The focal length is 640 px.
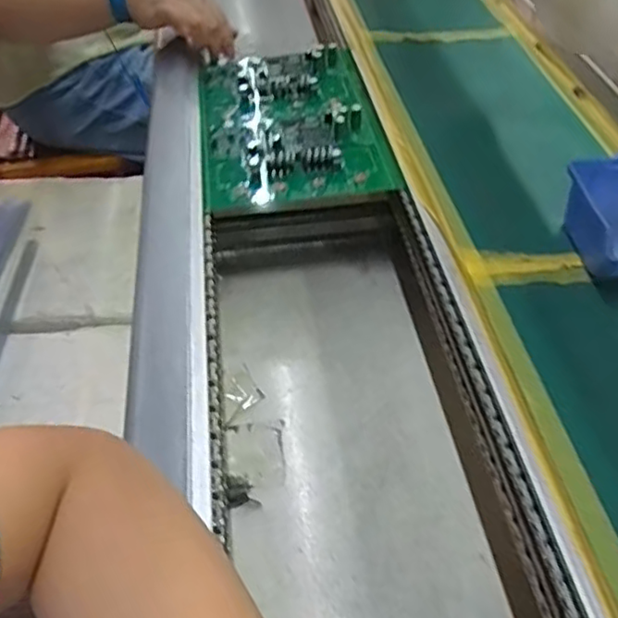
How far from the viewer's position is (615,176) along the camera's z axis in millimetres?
458

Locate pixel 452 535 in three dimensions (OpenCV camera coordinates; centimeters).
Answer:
(9.6, 15.1, 42.8)

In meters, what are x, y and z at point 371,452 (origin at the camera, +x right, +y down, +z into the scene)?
(0.047, 0.108, 0.478)

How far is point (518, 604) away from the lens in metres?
0.391

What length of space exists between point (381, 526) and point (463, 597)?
0.067 metres

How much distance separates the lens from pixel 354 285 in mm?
608

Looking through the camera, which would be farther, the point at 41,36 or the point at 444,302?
the point at 41,36

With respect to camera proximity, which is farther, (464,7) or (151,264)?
(464,7)

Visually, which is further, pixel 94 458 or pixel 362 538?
pixel 362 538

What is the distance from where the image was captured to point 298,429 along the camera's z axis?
1.608 ft

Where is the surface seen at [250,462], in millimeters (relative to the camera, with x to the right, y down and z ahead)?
(-43, 113, 472)

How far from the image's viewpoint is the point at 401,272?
60.9 centimetres

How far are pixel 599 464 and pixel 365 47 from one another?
0.523 meters

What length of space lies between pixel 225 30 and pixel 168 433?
0.508 meters

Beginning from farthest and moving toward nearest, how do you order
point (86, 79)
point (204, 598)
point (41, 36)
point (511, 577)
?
1. point (86, 79)
2. point (41, 36)
3. point (511, 577)
4. point (204, 598)

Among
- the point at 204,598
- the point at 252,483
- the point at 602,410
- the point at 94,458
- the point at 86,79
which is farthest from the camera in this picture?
the point at 86,79

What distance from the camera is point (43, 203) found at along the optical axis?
92.1 cm

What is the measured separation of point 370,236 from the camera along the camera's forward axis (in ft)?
2.010

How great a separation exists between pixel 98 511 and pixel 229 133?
0.415m

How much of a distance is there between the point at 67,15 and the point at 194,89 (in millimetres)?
200

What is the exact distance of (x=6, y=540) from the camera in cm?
24.9

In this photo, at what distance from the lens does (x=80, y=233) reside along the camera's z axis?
34.10 inches

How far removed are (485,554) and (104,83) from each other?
3.075ft
